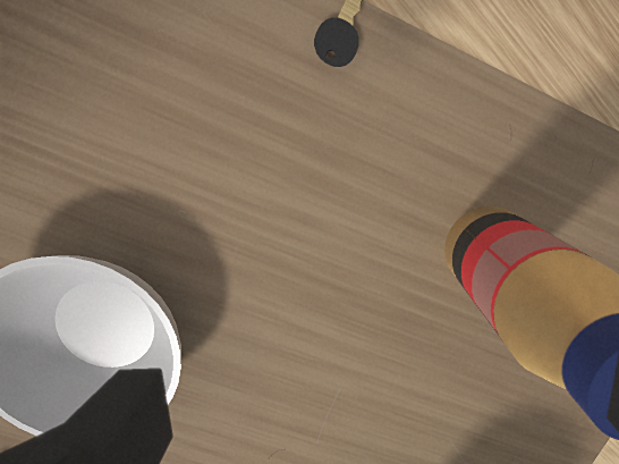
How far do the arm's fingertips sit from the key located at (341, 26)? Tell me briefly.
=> About 6.2 inches straight-line.
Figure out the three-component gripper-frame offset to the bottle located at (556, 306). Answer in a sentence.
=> Move the gripper 2.0 inches right, 0.0 inches up and 1.5 inches forward.
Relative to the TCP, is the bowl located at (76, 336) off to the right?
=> no
